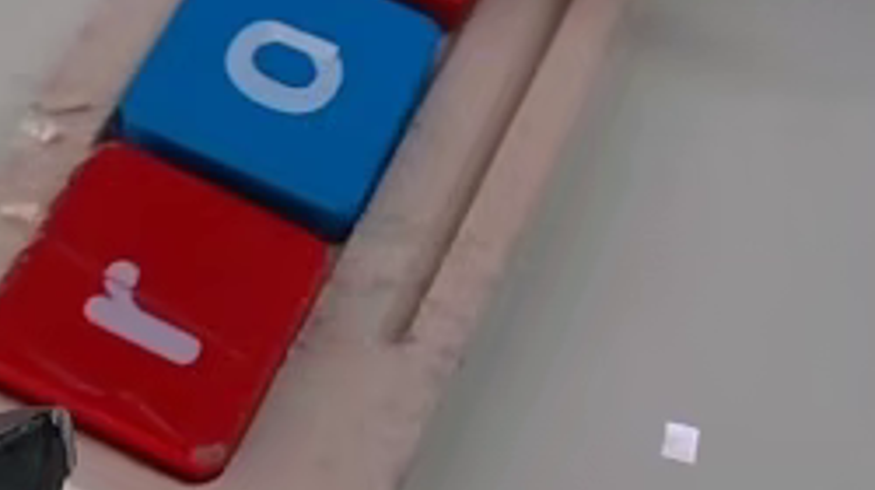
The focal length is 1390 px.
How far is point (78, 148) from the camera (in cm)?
16.6
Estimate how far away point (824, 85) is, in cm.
19.2
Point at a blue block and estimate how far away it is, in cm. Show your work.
Position in the image: (285, 75)
Edges: (168, 23), (397, 137)
Apparent span = sqrt((397 - 168)^2 + (137 - 23)^2) = 256 px
Actual span ≈ 3.1 cm
Distance from the camera = focal length * actual span / apparent span = 1390 * 3.1 / 256 = 16.8 cm
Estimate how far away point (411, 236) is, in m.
0.17
